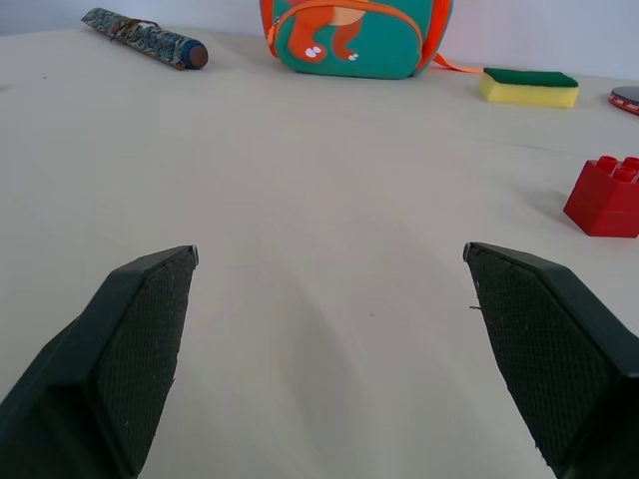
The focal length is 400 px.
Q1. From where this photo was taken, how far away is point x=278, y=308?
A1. 17 cm

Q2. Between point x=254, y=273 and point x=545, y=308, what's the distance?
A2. 14 cm

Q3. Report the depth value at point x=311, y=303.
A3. 18 cm

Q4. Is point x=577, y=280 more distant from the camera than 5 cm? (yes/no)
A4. yes

